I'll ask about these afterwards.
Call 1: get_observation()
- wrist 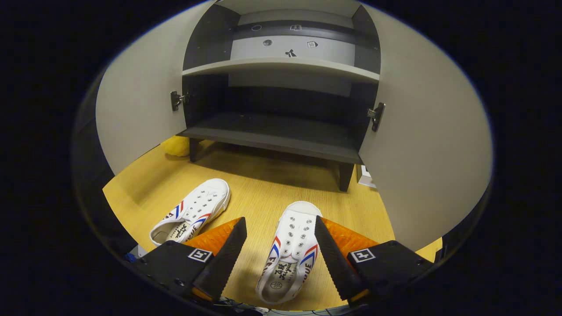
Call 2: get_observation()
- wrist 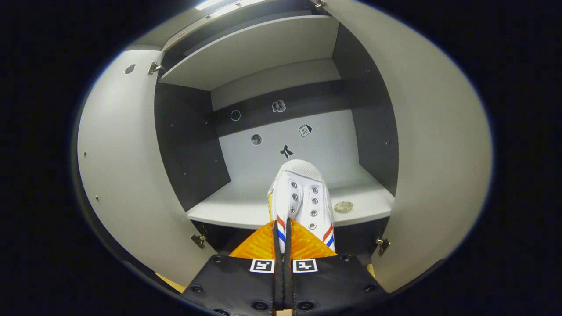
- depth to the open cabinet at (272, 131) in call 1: 31.8 cm
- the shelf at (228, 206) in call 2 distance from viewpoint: 32.0 cm
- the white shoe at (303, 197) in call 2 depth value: 16.0 cm
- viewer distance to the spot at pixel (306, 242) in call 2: 9.4 cm
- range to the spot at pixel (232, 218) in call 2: 25.9 cm
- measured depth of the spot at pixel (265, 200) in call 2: 33.0 cm
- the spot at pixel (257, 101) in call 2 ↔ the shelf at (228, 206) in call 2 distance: 37.8 cm
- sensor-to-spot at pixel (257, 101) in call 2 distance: 42.8 cm
